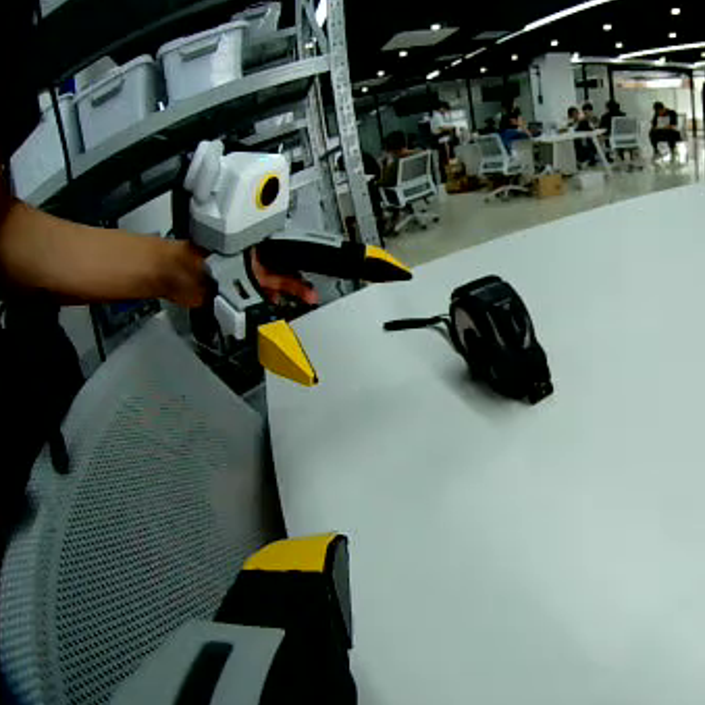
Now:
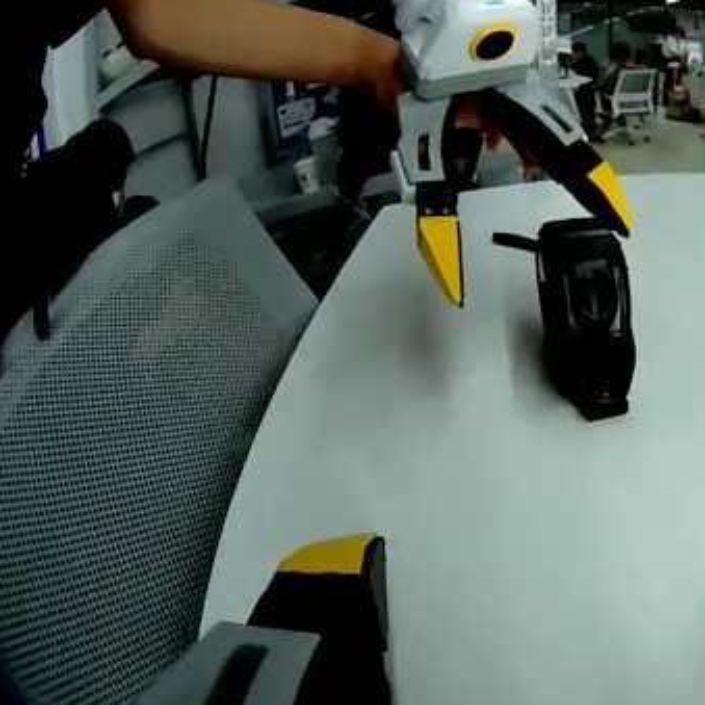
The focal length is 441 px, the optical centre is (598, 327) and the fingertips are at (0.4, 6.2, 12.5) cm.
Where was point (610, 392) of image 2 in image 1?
[539, 380]
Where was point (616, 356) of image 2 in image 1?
[534, 359]
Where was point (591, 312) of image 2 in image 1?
[516, 330]
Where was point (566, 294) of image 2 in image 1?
[492, 325]
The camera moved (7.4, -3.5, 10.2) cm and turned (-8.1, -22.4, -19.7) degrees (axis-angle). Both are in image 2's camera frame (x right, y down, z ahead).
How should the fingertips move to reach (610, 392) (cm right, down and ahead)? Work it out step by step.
Same point in image 1: (539, 380)
Lens distortion: small
Without the rotation = (539, 380) rotated by (8.1, 22.4, 19.7) degrees = (707, 325)
Disparity in x = 707 - 610 = 97 px
Pixels from centre = 707 - 598 = 109 px
Depth = (focal length · move right - pixels from centre · move ahead) / disparity = (441 · 7.4 - 109 · 10.2) / 97 = (3263.4 - 1111.8) / 97 = 2151.6 / 97 = 22.2 cm
Right of the camera = (x - centre x) · depth / focal length = (610 - 598) · 22.2 / 441 = 0.6 cm
Down from the camera = (y - centre y) · depth / focal length = (392 - 327) · 22.2 / 441 = 3.3 cm
From the fingertips = (right, down, depth) - fingertips = (0.6, 3.3, 22.2) - (0.4, 6.2, 12.5) = (0.2, -2.9, 9.7) cm
Would closing now pinch that exact spot? no
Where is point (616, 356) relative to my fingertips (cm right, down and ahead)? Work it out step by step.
Same point in image 1: (534, 359)
Lens distortion: small
Without the rotation = (534, 359) rotated by (8.1, 22.4, 19.7) degrees = (710, 303)
Disparity in x = 710 - 616 = 94 px
Pixels from centre = 710 - 598 = 112 px
Depth = (focal length · move right - pixels from centre · move ahead) / disparity = (441 · 7.4 - 112 · 10.2) / 94 = (3263.4 - 1142.4) / 94 = 2121 / 94 = 22.6 cm
Right of the camera = (x - centre x) · depth / focal length = (616 - 598) · 22.6 / 441 = 0.9 cm
Down from the camera = (y - centre y) · depth / focal length = (356 - 327) · 22.6 / 441 = 1.5 cm
From the fingertips = (right, down, depth) - fingertips = (0.9, 1.5, 22.6) - (0.4, 6.2, 12.5) = (0.5, -4.7, 10.1) cm
Would closing now pinch that exact spot? no
